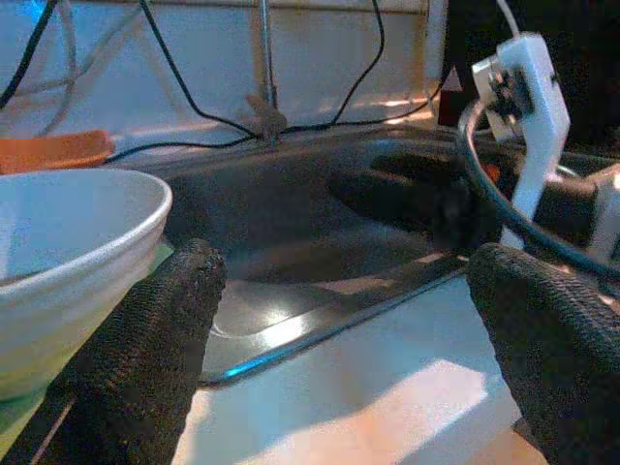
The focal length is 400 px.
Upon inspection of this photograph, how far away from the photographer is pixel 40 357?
130 millimetres

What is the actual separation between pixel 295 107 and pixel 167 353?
0.639m

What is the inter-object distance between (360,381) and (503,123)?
13.3 cm

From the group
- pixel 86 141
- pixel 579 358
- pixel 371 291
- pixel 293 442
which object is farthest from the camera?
pixel 86 141

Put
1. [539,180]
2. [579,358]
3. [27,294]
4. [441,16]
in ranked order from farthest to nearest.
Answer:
[441,16]
[539,180]
[27,294]
[579,358]

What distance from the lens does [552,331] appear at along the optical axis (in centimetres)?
6.8

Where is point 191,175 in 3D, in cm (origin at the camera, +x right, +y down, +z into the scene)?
(-15.4, -7.5, 49.8)

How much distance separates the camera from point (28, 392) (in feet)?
0.496

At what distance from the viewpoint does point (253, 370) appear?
175mm

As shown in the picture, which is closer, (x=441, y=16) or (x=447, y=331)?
(x=447, y=331)

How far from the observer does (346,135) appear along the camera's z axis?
660 mm

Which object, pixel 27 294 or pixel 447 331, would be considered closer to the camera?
pixel 27 294

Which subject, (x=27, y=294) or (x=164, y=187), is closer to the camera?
(x=27, y=294)

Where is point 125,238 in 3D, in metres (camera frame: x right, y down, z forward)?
(-0.062, 0.001, 0.131)

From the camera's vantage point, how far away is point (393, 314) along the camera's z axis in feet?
0.690

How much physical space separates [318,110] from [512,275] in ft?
2.130

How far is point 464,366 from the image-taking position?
175 mm

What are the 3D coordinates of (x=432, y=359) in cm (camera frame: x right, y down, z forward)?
(5.5, 5.8, 17.9)

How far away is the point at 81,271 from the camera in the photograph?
0.118 m

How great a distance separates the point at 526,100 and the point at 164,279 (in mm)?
171

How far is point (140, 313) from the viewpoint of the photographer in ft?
0.223

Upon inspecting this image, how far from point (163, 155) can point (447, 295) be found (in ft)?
1.515

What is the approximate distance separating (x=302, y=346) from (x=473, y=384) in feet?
0.254
